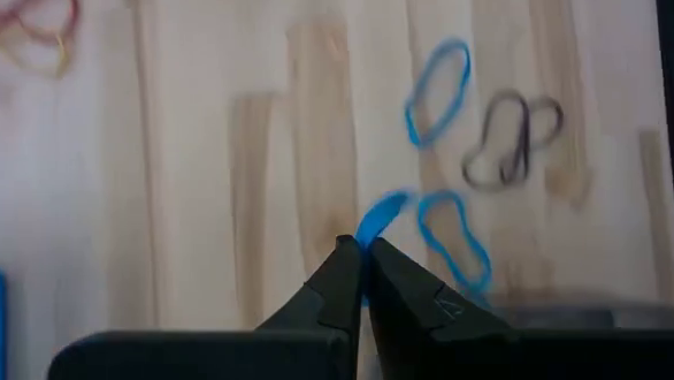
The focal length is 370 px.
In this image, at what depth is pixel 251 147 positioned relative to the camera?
25.3 cm

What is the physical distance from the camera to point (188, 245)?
24.8cm

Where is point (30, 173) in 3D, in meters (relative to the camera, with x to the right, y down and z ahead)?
(-0.204, -0.011, 0.241)

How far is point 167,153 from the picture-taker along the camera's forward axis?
24.9cm

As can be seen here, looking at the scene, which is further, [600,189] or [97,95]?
[600,189]

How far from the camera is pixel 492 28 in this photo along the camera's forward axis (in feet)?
0.879

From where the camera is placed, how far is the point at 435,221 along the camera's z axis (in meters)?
0.261

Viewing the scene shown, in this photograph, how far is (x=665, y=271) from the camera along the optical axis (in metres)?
0.272

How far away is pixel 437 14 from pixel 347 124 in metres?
0.103

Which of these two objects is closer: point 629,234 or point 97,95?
point 97,95

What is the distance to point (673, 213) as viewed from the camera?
10.78 inches

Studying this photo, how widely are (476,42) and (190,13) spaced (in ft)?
0.664

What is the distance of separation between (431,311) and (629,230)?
284 mm

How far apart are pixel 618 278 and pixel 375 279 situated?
0.269m

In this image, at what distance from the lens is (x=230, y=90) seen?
0.253 meters

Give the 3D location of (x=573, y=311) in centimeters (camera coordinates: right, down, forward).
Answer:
(16.8, 8.6, 26.6)
